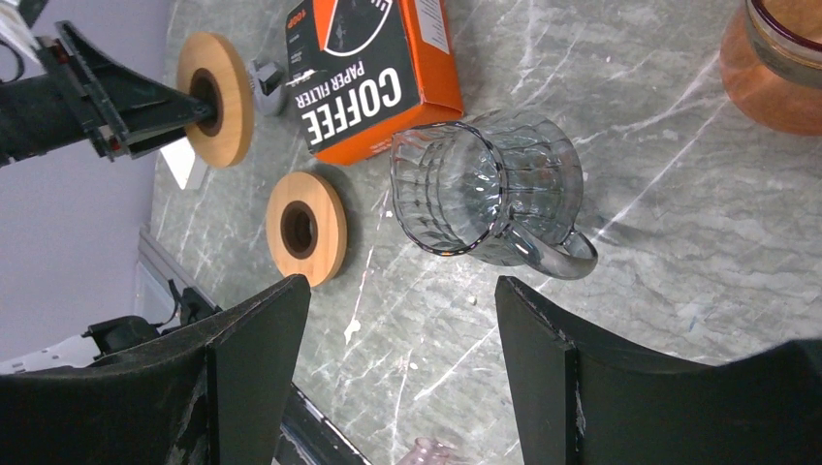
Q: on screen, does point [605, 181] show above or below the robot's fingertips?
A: above
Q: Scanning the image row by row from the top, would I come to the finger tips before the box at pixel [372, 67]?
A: no
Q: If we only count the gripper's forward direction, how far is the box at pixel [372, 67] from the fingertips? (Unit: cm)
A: 21.5
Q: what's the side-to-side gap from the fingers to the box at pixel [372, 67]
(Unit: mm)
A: left: 30
